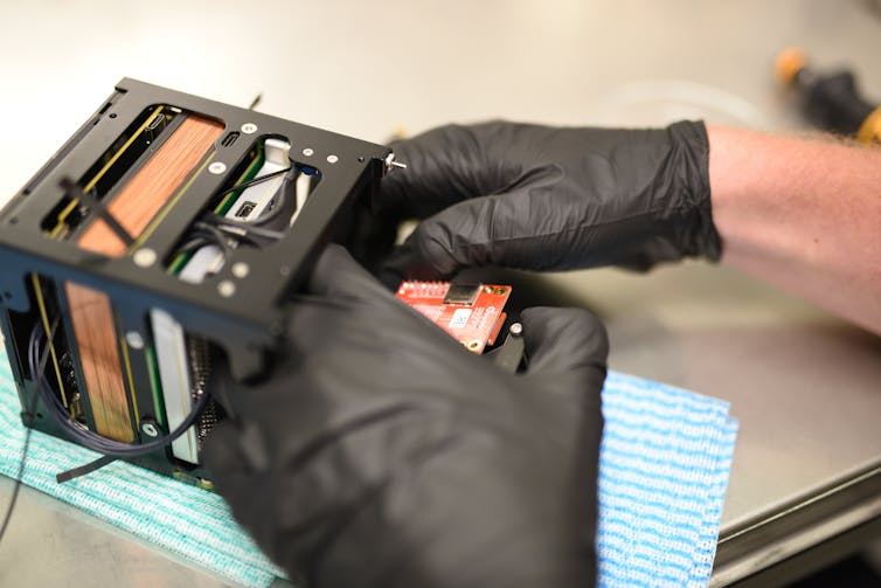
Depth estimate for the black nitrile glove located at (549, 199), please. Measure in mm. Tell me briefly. Estimated at 500 mm.
